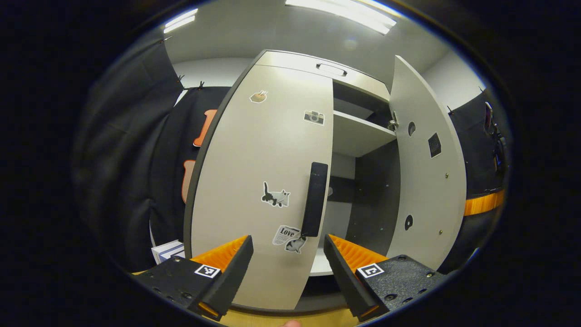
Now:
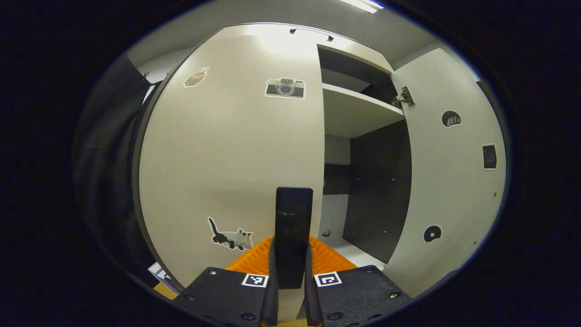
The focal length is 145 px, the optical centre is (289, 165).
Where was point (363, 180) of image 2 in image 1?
[364, 189]
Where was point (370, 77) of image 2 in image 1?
[373, 106]
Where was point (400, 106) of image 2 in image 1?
[393, 129]
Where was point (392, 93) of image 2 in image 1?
[389, 119]
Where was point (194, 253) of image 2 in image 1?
[239, 213]
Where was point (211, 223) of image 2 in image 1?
[264, 188]
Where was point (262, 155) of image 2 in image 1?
[302, 151]
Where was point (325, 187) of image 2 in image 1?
[332, 194]
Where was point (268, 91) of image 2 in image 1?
[307, 117]
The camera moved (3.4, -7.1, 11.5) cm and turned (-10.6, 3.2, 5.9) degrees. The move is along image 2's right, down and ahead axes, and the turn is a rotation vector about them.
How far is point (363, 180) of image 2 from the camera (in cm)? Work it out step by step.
Same point in image 1: (364, 189)
Lens distortion: too large to triangulate
Estimated depth ≈ 42.0 cm
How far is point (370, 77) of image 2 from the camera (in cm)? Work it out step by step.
Same point in image 1: (373, 106)
Lens distortion: too large to triangulate
Estimated depth ≈ 31.2 cm
